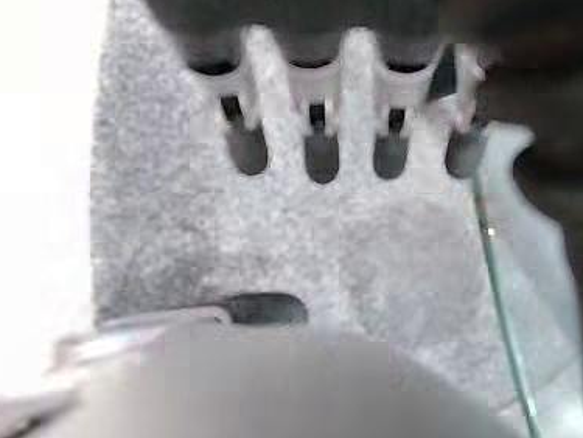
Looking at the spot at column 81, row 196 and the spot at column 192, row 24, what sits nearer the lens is the spot at column 192, row 24.
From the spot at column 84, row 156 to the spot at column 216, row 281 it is 8.0 in.
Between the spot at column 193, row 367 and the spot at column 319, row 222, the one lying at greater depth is the spot at column 319, row 222.
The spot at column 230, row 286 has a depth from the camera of 22.0 in.
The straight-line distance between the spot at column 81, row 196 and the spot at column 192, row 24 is 21.1 in.
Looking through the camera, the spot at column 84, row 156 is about 23.6 in away.
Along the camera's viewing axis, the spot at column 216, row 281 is 22.0 in out.
